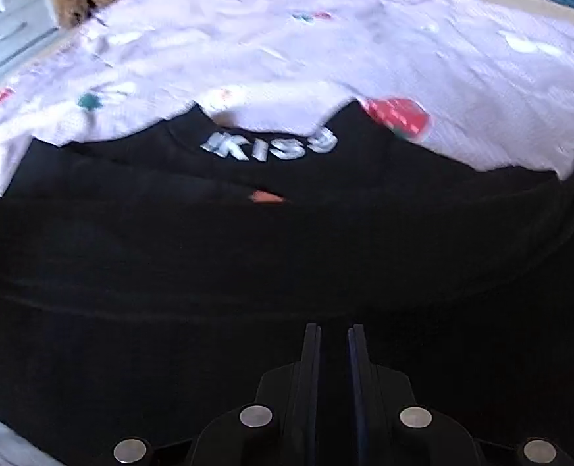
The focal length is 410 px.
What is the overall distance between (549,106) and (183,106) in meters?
0.330

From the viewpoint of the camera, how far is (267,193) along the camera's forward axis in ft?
0.775

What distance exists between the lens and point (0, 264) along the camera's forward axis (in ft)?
0.661

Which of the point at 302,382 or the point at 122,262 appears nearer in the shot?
the point at 302,382

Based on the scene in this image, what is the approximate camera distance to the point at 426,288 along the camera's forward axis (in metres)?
0.149

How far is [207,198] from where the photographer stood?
0.760ft

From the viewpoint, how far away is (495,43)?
38.0cm

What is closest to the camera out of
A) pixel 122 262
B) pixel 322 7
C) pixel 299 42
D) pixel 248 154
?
pixel 122 262

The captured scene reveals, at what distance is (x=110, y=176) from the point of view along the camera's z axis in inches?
10.47

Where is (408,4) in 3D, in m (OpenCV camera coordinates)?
(0.168, -0.335, 0.502)

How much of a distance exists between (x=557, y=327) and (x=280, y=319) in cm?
10.9

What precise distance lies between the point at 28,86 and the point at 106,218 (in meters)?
0.481

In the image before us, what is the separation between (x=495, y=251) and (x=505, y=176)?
0.291 feet

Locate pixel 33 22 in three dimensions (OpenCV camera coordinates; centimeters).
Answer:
(-105.9, -84.3, 123.6)

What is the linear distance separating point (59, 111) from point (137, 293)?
32.0 cm

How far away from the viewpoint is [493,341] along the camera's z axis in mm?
132

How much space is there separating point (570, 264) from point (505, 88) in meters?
0.244

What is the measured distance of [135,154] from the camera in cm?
28.9

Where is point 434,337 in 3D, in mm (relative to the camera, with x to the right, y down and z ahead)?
(54, 39, 139)

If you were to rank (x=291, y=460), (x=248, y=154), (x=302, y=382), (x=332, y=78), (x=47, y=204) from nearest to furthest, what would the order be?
(x=291, y=460) < (x=302, y=382) < (x=47, y=204) < (x=248, y=154) < (x=332, y=78)

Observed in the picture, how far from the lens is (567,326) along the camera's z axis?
12.8cm

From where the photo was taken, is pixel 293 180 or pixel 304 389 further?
pixel 293 180

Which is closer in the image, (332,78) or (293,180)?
(293,180)
